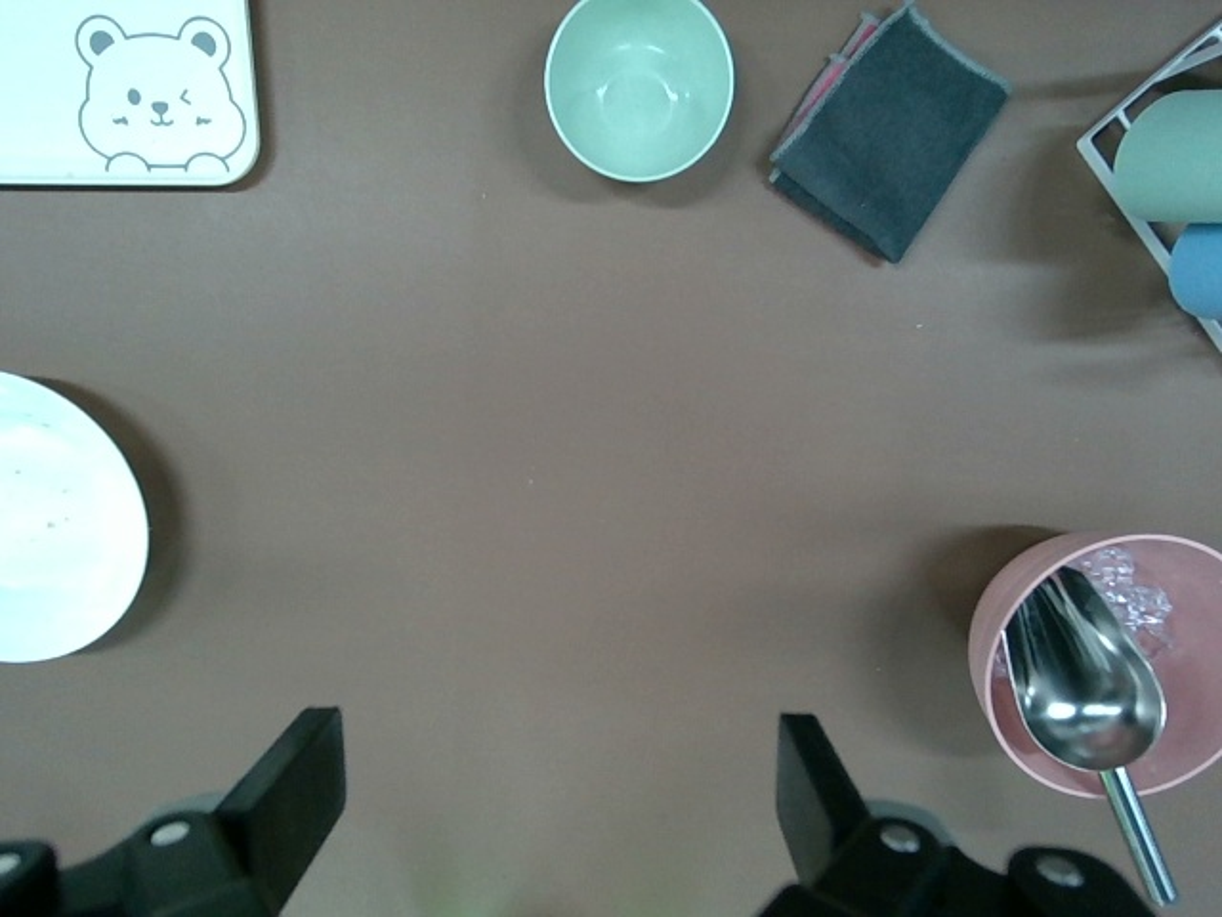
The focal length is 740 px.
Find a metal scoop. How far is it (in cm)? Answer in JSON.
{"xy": [1089, 690], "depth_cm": 52.7}
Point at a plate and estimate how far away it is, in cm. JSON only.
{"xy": [58, 522], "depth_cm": 56.8}
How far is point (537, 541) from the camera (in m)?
0.582
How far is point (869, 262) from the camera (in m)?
0.542
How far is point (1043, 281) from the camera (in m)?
0.545
